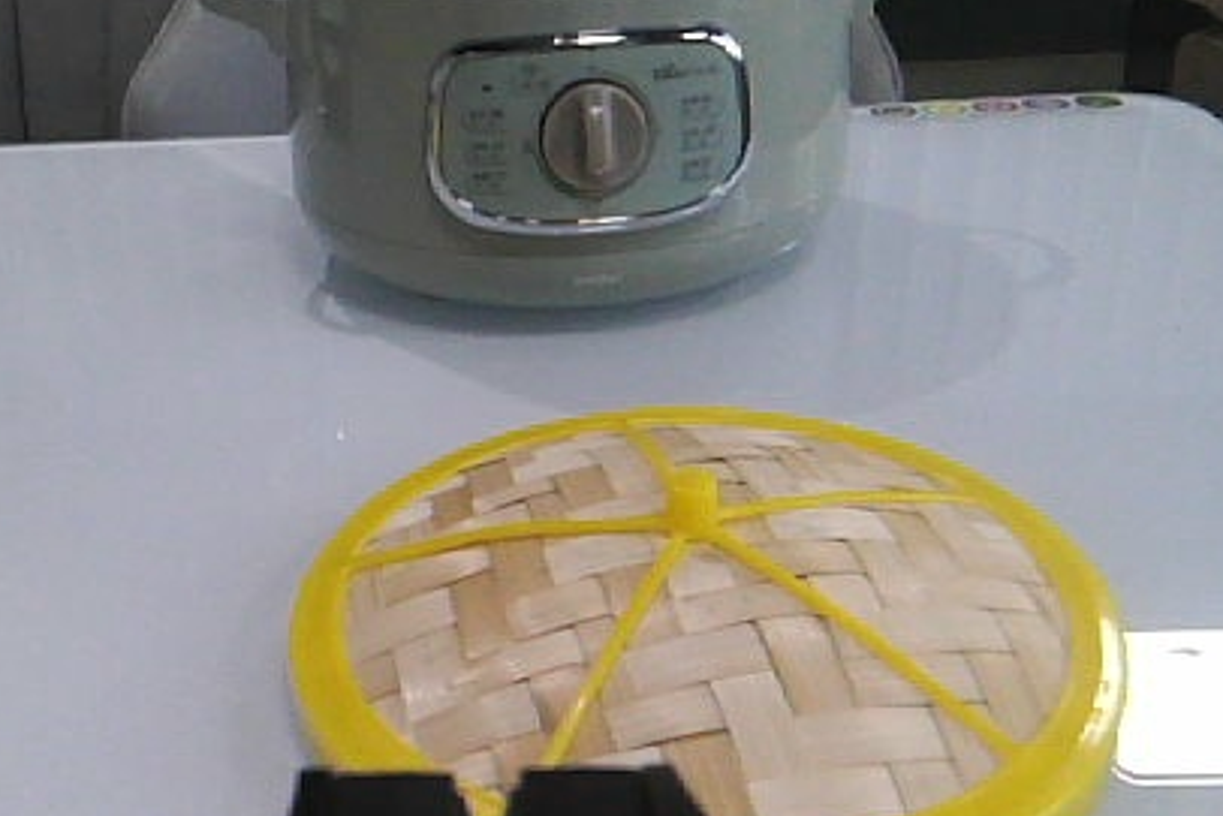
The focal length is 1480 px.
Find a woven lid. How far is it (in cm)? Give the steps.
Position in the image: (805, 612)
Endpoints: (342, 532), (1105, 767)
Size in the image = sqrt((1105 - 342)**2 + (767 - 532)**2) = 798 px
Real size ~ 21.3 cm
Depth = focal length * real size / size in the image = 1480 * 21.3 / 798 = 39.5 cm
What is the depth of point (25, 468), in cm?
52.6
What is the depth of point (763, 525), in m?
0.395
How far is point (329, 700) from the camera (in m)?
0.371
